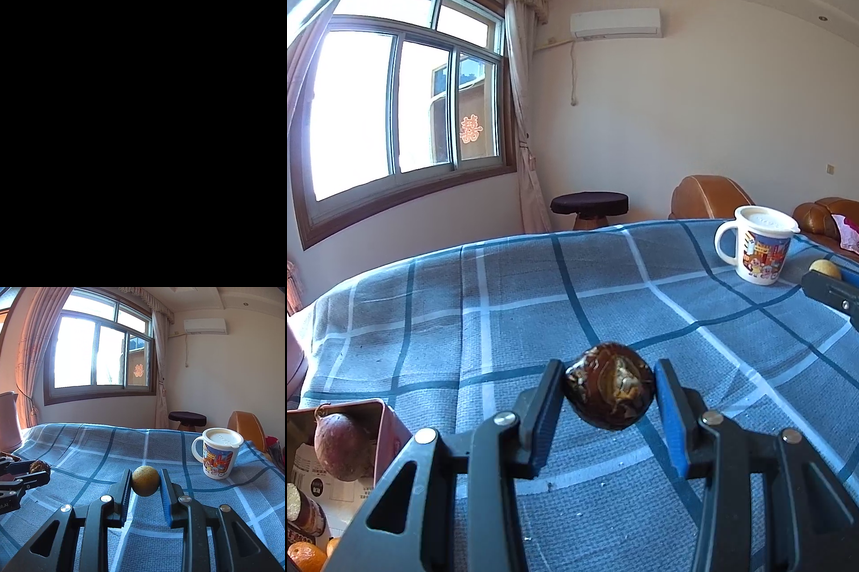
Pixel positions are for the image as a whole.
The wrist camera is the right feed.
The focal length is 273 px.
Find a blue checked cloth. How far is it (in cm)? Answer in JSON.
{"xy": [510, 305], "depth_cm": 30.3}
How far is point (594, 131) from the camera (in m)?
2.084
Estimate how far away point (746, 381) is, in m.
0.200
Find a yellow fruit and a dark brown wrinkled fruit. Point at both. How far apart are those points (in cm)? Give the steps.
Yellow fruit: pixel (825, 268), depth ≈ 13.8 cm
Dark brown wrinkled fruit: pixel (610, 387), depth ≈ 10.4 cm
Gap in the image plane ≈ 15.3 cm
Depth gap = 13.8 - 10.4 = 3.4 cm
Straight-line distance = √(gap in the image plane² + depth gap²) = √(15.3² + 3.4²) = 15.7 cm
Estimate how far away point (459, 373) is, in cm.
21.5
